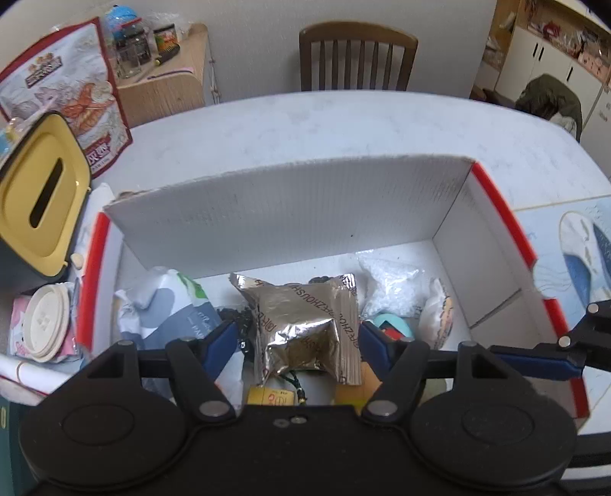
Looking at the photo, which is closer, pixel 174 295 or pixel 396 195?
pixel 174 295

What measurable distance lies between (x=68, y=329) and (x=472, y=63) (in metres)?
1.685

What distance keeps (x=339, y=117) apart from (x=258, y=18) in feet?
2.396

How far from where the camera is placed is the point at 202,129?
0.376 metres

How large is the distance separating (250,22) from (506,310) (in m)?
1.072

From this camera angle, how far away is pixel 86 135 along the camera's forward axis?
0.279m

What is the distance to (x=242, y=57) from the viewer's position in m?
0.830

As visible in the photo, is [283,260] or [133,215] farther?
[283,260]

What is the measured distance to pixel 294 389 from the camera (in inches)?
7.21

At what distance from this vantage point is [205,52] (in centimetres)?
53.7

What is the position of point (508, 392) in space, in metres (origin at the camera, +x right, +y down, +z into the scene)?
(0.053, 0.034, 0.052)

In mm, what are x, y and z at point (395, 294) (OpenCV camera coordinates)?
(75, 27, 214)

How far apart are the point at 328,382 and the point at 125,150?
0.426m

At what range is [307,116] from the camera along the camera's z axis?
389 millimetres

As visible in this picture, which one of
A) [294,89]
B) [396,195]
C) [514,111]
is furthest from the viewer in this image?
[294,89]

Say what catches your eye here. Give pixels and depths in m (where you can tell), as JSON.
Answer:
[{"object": "silver foil packet", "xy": [305, 324], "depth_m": 0.166}, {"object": "yellow-lidded bin", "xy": [41, 190]}, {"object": "wooden chair", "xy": [359, 30], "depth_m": 0.733}, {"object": "blue mat", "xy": [573, 248]}, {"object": "snack bag", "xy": [76, 95]}]

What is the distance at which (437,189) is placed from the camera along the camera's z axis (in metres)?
0.205

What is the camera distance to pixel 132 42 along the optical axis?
0.473m
